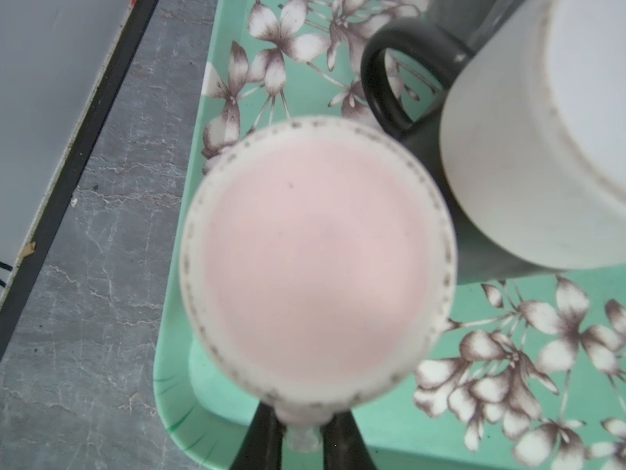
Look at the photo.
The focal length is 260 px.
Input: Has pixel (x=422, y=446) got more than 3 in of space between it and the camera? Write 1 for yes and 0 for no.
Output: 1
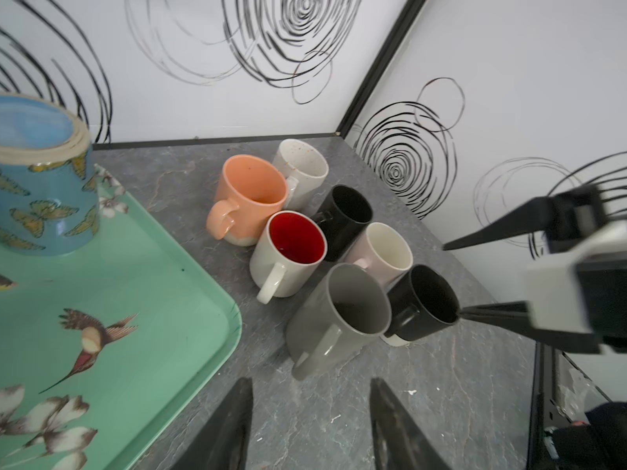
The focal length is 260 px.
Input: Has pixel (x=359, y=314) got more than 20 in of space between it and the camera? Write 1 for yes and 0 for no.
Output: 0
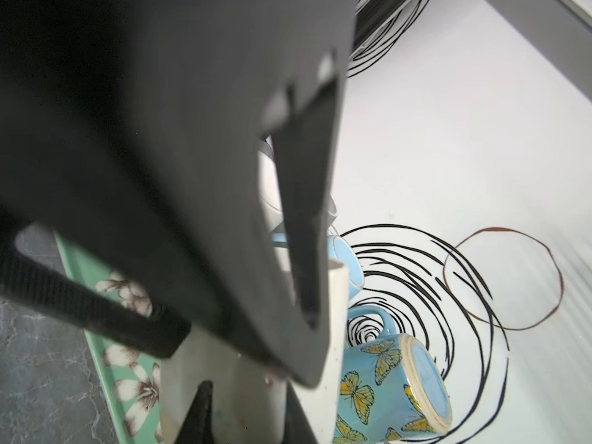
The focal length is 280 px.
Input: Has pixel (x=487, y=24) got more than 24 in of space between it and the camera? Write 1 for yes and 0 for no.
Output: 0
